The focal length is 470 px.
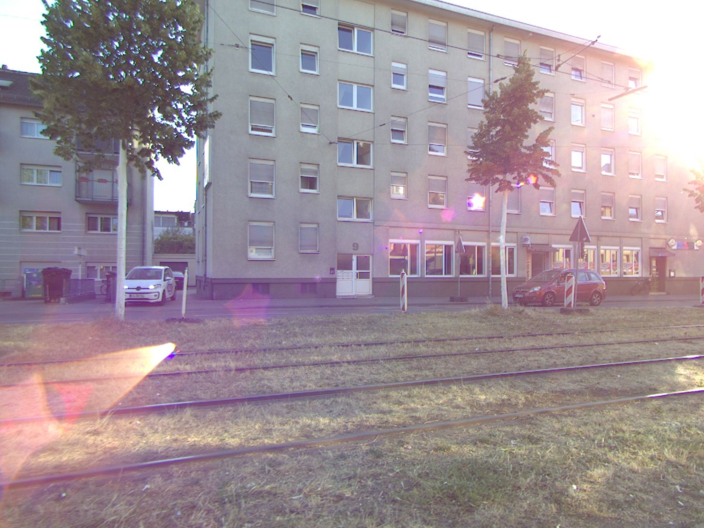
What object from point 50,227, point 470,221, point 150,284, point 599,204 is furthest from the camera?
point 599,204

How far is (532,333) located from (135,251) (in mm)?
29281

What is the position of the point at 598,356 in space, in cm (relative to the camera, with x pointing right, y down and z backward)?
(405, 146, -771)

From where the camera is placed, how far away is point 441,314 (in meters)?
12.6

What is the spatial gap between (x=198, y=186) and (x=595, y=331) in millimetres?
21151

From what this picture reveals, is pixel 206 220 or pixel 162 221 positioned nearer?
pixel 206 220

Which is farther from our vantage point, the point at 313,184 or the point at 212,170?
the point at 313,184

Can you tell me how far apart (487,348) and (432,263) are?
86.8ft

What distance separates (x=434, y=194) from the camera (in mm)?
26112

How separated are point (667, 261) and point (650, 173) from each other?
5937 mm

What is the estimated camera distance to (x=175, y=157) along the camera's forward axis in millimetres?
10832

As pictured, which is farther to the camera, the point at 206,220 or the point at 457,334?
the point at 206,220

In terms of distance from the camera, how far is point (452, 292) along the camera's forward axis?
991 inches

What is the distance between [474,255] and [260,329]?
1937cm

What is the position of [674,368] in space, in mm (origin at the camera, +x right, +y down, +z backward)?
(4635, 1438, -6746)

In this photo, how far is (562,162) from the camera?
2826 cm

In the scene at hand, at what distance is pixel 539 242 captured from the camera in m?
27.2

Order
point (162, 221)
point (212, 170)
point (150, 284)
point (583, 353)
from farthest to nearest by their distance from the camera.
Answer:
point (162, 221), point (212, 170), point (150, 284), point (583, 353)

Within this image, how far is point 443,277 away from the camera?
24903 mm

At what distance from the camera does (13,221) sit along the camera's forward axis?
29778 millimetres

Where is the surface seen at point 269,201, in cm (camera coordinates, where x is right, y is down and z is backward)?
(-376, -275, -2114)

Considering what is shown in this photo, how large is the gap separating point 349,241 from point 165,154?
41.8ft

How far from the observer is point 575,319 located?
41.7 ft
